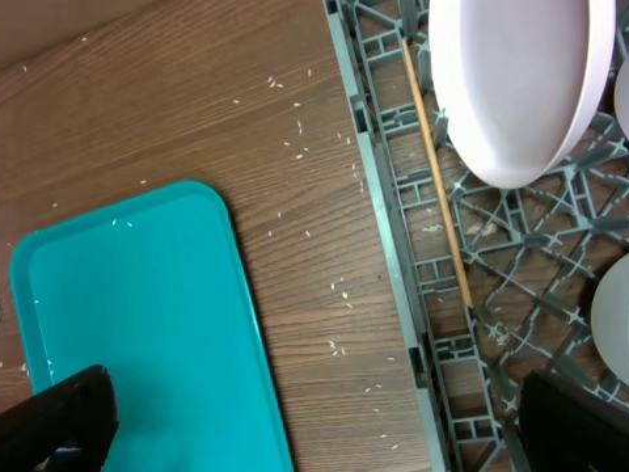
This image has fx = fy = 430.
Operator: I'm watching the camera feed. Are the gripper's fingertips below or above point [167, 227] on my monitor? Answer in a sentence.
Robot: In the camera image, the gripper's fingertips are below point [167, 227].
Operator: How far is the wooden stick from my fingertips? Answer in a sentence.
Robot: That's about 350 millimeters.
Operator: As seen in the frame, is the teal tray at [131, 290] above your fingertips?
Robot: Yes.
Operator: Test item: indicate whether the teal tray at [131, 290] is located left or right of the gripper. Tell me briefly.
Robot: left
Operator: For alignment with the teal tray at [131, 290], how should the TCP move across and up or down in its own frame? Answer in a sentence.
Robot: The gripper should go 212 millimeters left and 187 millimeters down.
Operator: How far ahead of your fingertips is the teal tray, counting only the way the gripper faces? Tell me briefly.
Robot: About 339 millimeters along the axis.
